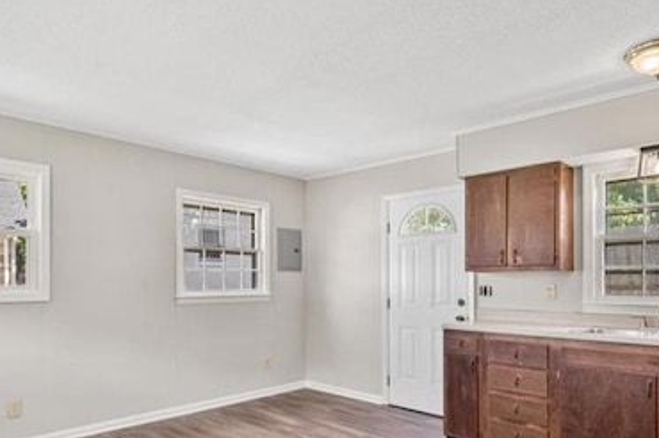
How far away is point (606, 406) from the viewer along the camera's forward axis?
3195 millimetres

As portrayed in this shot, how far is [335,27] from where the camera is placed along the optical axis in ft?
8.67

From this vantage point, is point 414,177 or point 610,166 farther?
point 414,177

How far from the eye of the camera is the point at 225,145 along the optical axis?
15.3 ft

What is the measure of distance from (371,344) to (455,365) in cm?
142

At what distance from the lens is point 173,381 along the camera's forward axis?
444 centimetres

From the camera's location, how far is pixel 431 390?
15.5 feet

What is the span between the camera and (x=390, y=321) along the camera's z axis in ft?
16.8

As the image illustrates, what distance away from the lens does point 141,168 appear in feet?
14.7

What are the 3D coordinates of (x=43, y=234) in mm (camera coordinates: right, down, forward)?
(-2267, 122, 3716)

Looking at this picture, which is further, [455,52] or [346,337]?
[346,337]

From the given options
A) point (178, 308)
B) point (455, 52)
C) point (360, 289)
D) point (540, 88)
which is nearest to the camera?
point (455, 52)

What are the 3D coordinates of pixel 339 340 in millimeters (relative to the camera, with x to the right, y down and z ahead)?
(98, 1411, 5554)

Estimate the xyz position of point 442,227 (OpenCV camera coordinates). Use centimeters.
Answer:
(107, 10, 492)

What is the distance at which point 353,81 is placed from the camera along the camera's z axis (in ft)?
10.9

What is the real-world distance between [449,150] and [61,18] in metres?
3.53

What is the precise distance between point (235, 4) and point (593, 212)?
2973 mm

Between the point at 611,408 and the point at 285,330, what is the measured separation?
11.1 feet

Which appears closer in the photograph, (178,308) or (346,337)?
(178,308)

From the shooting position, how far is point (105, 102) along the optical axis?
3.52 m

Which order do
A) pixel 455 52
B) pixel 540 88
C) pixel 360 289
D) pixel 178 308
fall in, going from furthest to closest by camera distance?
pixel 360 289
pixel 178 308
pixel 540 88
pixel 455 52

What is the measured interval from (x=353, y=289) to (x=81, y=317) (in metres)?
2.85

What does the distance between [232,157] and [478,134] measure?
7.69 ft
